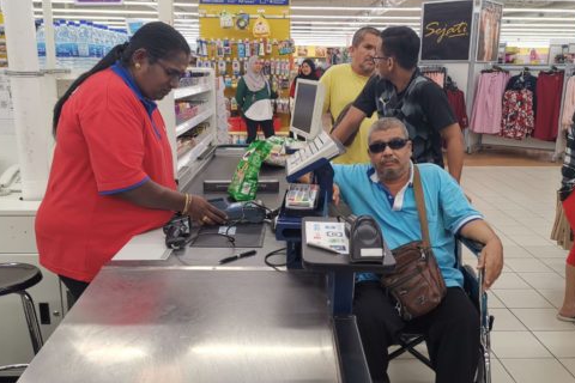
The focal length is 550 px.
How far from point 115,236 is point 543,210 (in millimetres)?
5590

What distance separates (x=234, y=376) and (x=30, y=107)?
2.11m

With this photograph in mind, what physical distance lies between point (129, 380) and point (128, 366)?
0.18 ft

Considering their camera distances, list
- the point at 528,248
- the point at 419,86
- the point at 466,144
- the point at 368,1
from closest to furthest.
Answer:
the point at 419,86
the point at 528,248
the point at 466,144
the point at 368,1

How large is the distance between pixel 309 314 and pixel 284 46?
7206 millimetres

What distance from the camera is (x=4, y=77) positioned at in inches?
125

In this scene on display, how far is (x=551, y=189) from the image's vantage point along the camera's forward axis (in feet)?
24.2

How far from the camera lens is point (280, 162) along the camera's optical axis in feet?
11.8

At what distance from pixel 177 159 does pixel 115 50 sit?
4.49 ft

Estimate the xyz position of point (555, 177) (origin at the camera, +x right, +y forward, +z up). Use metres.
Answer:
(4.02, 8.17, 0.21)

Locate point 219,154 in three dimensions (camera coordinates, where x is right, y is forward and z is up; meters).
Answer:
(-0.55, 4.53, 0.30)

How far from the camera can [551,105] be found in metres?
9.21

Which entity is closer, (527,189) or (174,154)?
(174,154)

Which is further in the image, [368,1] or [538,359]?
[368,1]

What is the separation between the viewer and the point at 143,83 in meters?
2.03

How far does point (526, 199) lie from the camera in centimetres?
683

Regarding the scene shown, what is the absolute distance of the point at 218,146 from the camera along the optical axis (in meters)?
4.92

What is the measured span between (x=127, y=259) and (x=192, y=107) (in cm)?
264

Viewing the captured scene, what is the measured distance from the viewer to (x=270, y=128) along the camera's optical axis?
24.7ft

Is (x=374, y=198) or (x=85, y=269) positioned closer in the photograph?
(x=85, y=269)

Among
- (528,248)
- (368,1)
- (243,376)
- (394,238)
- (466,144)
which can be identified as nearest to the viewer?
(243,376)

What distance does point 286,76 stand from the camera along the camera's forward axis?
330 inches

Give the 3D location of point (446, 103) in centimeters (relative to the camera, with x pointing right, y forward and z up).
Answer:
(82, 284, 45)
